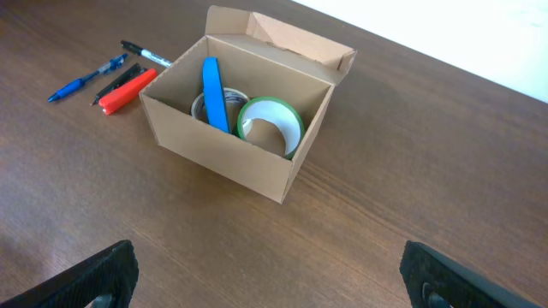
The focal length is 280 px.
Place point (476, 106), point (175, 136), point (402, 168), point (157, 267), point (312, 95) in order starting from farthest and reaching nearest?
point (476, 106) → point (402, 168) → point (312, 95) → point (175, 136) → point (157, 267)

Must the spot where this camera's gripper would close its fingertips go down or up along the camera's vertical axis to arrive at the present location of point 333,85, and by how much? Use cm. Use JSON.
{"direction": "up", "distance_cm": 12.0}

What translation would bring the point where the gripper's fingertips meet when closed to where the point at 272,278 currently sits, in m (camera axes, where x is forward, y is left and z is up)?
(0.216, -0.001, -0.106)

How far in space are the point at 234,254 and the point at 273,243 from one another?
1.89 inches

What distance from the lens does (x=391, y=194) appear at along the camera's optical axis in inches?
15.18

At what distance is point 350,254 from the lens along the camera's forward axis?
0.33 metres

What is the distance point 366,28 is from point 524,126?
356mm

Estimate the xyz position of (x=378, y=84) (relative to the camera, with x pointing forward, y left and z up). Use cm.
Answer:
(51.6, -19.8, 12.8)

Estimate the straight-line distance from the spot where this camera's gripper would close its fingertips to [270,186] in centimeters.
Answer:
24.3

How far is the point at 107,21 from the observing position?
1.788 feet

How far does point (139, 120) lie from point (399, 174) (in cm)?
39.6

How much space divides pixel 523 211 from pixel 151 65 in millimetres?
623

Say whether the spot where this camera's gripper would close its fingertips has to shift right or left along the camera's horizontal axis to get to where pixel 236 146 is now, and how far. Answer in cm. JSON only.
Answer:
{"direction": "left", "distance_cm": 3.7}

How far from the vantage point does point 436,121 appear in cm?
47.7

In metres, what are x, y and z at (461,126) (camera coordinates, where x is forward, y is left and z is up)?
(0.476, -0.329, 0.046)

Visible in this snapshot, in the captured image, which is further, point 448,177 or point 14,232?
point 448,177

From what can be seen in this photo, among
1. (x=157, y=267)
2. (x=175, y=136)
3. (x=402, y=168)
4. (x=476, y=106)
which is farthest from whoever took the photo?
(x=476, y=106)

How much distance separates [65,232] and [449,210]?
0.49m

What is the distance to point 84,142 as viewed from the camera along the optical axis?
0.39 meters

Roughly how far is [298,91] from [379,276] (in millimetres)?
254

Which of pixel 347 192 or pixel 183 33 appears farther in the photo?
pixel 183 33

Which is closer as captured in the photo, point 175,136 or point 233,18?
point 175,136

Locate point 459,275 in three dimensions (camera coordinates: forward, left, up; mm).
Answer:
(69, -47, -30)

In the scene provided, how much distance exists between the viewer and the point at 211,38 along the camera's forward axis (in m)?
0.38

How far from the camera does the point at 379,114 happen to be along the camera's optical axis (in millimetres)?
473

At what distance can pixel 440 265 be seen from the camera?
0.07 m

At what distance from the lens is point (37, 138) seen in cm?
38.3
